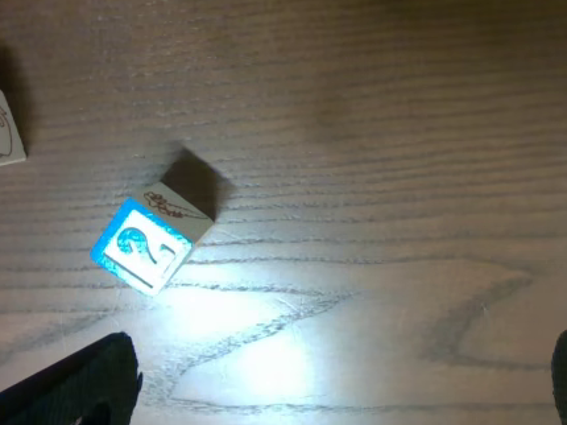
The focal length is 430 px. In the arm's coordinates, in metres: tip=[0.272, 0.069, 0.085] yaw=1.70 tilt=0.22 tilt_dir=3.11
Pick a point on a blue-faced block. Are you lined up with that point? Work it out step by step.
Blue-faced block: pixel (141, 250)
Where the gripper would land: (332, 241)
Error right in the image ≈ -0.070 m
Error up in the image ≈ 0.006 m (measured parallel to the ground, though from here the point appears below the landing spot)
Image right, in the arm's axes = (cos(yaw), sin(yaw)) = (cos(1.70), sin(1.70)) = (-0.129, 0.992)
Image up, in the arm's axes = (-sin(yaw), cos(yaw)) = (-0.992, -0.129)
Move = error right * image right + error up * image up = -0.070 * (-0.129, 0.992) + 0.006 * (-0.992, -0.129) = (0.003, -0.070) m
New position = tip + move = (0.272, 0.069) + (0.003, -0.070) = (0.275, -0.001) m
Distance to move = sqrt(0.003^2 + (-0.070)^2) = 0.070 m
Lined up (within 0.02 m)? 0.070 >= 0.02, so no
